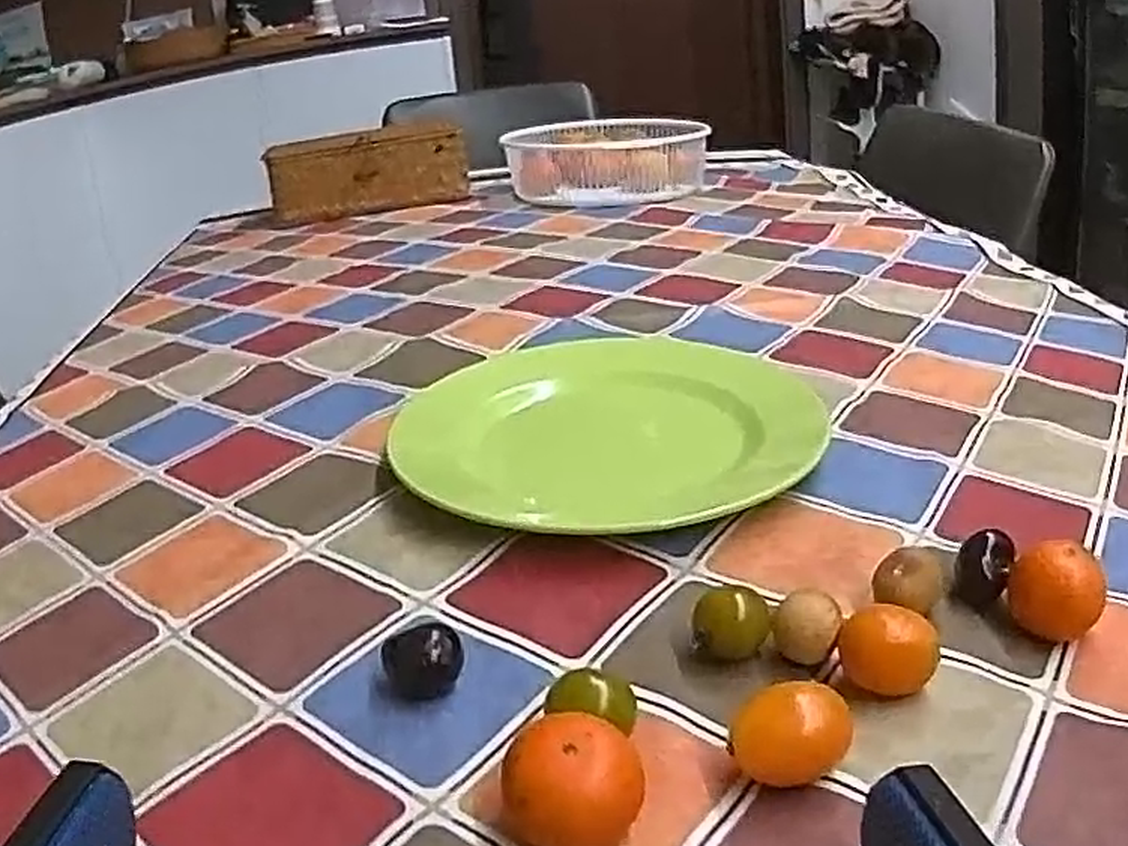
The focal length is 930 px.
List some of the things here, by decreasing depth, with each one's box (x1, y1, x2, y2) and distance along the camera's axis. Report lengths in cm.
black chair: [383, 81, 598, 170]; 142.3 cm
brown woven basket: [263, 122, 469, 224]; 109.0 cm
clear plastic container: [502, 119, 710, 207]; 101.3 cm
black chair: [858, 105, 1054, 254]; 82.7 cm
green plate: [388, 337, 831, 535]; 46.8 cm
black round fruit: [952, 529, 1017, 610]; 31.3 cm
brown round fruit: [871, 547, 954, 618]; 30.8 cm
black round fruit: [380, 621, 464, 700]; 30.7 cm
green fruit: [692, 585, 772, 663]; 30.3 cm
brown round fruit: [772, 591, 844, 667]; 29.6 cm
small orange fruit: [1005, 539, 1107, 643]; 28.5 cm
small orange fruit: [837, 604, 942, 699]; 27.7 cm
green fruit: [545, 667, 638, 735]; 27.4 cm
small orange fruit: [728, 681, 853, 789]; 24.9 cm

